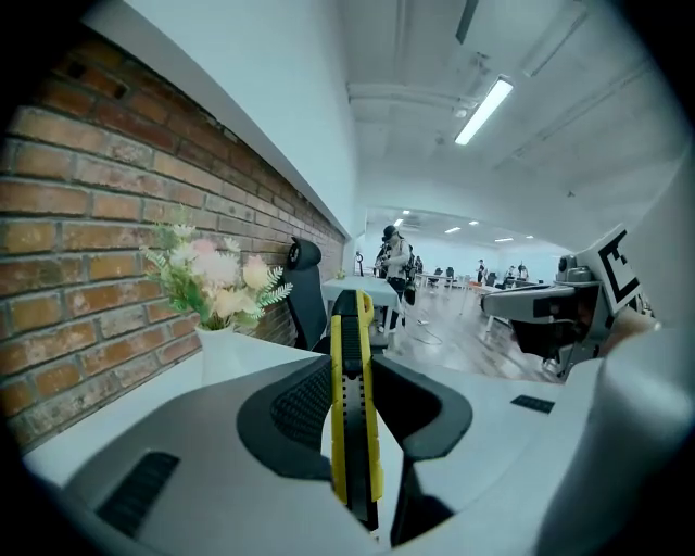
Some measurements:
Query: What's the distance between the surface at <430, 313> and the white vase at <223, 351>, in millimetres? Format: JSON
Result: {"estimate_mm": 3716}
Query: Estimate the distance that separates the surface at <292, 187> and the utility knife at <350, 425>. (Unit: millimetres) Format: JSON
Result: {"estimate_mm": 1011}
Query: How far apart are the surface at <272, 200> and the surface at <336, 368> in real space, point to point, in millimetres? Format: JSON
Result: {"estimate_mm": 788}
